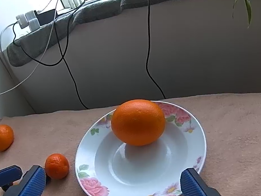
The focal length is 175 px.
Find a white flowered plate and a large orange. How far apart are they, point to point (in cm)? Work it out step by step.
White flowered plate: pixel (99, 185), depth ≈ 21.2 cm
Large orange: pixel (138, 122), depth ≈ 22.0 cm
Difference across the image ≈ 9.5 cm
Depth difference = 22.0 - 21.2 = 0.8 cm
Distance = sqrt(difference across the image^2 + depth difference^2) = sqrt(9.5^2 + 0.8^2) = 9.5 cm
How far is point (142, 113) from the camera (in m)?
0.22
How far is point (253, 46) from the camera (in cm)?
29.9
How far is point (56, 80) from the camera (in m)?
0.53
